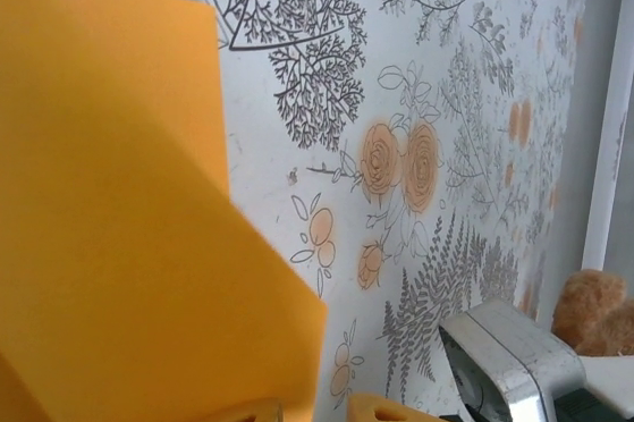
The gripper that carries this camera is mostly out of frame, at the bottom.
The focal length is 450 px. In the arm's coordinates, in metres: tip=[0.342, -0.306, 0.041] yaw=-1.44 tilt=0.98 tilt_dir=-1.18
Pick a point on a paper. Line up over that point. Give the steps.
Paper: pixel (95, 228)
Spot straight below the gripper: (290, 407)
Gap right in the image ≈ -0.031 m
Gap up in the image ≈ 0.043 m
Image right, in the arm's axes = (cos(yaw), sin(yaw)) = (cos(-1.44), sin(-1.44)) = (0.130, -0.991)
Image up, in the arm's axes = (-sin(yaw), cos(yaw)) = (0.991, 0.130)
Move = gap right * image right + gap up * image up = -0.031 * (0.130, -0.991) + 0.043 * (0.991, 0.130) = (0.039, 0.036) m
New position = tip + move = (0.342, -0.306) + (0.039, 0.036) = (0.381, -0.270) m
Distance to move = sqrt(0.039^2 + 0.036^2) = 0.053 m
Lined up before moving (within 0.02 m)? 0.053 >= 0.02, so no
